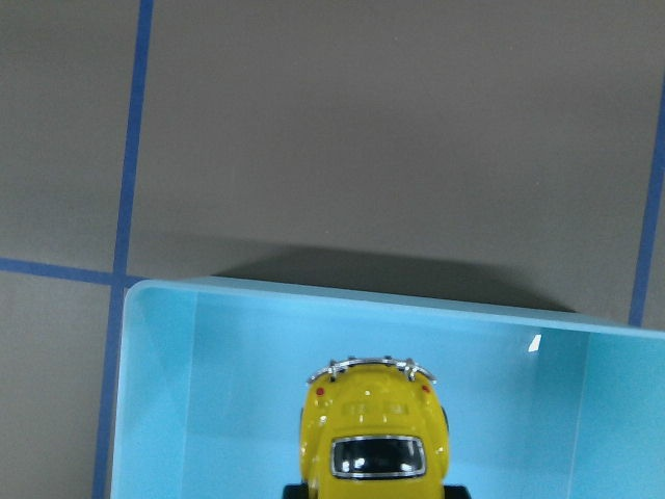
How far is point (540, 158) from where the picture was taken? Answer: 361 millimetres.
Can you tell how much farther the camera is from point (104, 360) than from point (635, 379)? Answer: by 65 millimetres
What's the depth of point (506, 470) in this frame? Answer: Roughly 371 millimetres from the viewpoint.
Please compute the straight-line distance between point (24, 350) and point (408, 173). Answer: Estimated: 336 millimetres.
What's the z-distance of point (457, 274) from the camera? Answer: Looks like 367 millimetres.
